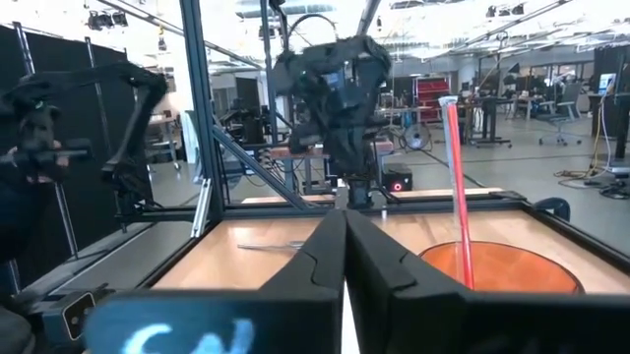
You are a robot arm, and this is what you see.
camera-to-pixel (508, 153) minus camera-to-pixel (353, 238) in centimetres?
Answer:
roughly 416.3 centimeters
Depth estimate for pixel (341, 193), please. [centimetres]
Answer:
roughly 78.7 centimeters
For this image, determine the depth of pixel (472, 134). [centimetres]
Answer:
roughly 447.3 centimeters
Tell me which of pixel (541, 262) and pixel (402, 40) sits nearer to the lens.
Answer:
pixel (541, 262)
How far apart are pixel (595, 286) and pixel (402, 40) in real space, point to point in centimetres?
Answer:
roughly 434.4 centimeters
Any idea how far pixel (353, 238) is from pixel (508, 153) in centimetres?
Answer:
roughly 491.3 centimeters
